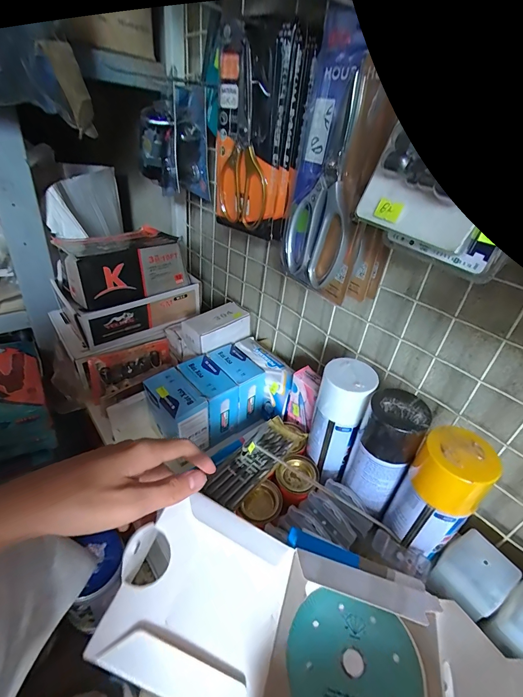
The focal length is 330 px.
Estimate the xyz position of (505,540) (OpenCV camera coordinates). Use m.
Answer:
(0.276, 0.217, 0.376)

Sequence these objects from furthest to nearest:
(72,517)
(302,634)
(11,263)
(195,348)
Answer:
1. (11,263)
2. (195,348)
3. (302,634)
4. (72,517)

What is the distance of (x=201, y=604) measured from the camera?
271 mm

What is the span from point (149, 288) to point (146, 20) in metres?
0.54

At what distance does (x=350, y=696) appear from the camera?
0.25 meters

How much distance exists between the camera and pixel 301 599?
0.30 m

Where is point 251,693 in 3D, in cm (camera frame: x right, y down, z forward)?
(-0.7, 25.7, 24.8)

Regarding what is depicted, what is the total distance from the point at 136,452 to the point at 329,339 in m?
0.32

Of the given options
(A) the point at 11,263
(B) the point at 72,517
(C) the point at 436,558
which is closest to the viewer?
(B) the point at 72,517

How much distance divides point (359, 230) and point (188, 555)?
1.131 feet

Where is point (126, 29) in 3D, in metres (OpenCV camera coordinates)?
(-0.253, -0.600, 0.620)

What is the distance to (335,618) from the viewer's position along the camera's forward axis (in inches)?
11.29

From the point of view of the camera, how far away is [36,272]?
65.6cm

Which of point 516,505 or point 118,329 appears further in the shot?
point 118,329

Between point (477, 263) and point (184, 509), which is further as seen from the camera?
point (184, 509)

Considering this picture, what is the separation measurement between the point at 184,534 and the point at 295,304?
385mm

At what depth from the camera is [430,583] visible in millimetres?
361

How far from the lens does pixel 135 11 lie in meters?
0.61

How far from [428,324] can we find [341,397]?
142 mm

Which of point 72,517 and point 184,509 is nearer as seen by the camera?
point 72,517

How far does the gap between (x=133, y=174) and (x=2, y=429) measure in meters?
0.81

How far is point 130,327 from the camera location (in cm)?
59.0

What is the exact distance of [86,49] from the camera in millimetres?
536
